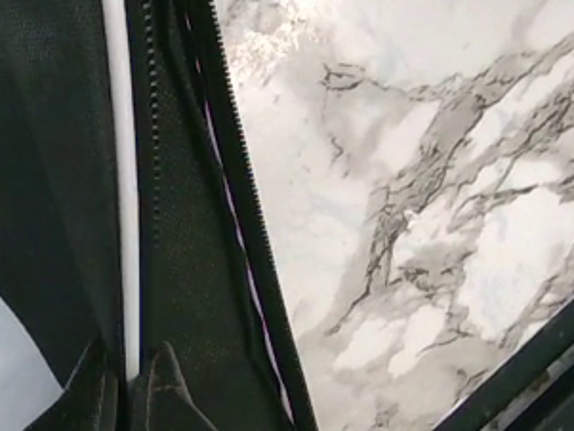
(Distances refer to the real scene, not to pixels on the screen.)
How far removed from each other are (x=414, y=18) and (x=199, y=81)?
6.9 centimetres

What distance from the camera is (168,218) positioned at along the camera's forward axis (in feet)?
0.674

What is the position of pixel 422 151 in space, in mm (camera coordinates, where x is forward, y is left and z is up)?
(243, -41, 19)

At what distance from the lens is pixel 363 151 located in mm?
235

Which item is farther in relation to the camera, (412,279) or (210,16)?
(412,279)

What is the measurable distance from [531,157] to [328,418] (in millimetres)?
109

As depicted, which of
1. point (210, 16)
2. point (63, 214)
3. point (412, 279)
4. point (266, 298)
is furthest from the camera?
point (412, 279)

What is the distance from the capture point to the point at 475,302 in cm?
26.7

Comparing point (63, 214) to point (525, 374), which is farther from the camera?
point (525, 374)

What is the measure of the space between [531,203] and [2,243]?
6.86 inches

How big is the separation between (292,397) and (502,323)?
0.268ft

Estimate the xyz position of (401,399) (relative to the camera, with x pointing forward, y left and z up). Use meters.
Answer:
(0.265, -0.039, -0.064)

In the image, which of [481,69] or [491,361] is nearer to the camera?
[481,69]

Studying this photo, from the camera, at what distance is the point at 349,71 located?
22.6cm

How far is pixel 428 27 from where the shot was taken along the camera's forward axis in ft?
0.766

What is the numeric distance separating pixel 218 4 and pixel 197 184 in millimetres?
49

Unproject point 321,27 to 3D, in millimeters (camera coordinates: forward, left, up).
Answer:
(219, -9, 53)

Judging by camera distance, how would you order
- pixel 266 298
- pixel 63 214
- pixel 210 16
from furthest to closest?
1. pixel 266 298
2. pixel 210 16
3. pixel 63 214

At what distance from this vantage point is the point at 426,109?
24.0 cm

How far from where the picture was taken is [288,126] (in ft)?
0.729

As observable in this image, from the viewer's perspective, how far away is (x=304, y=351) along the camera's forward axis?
24.4cm

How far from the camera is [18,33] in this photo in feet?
0.530

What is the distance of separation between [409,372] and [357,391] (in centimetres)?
2.0
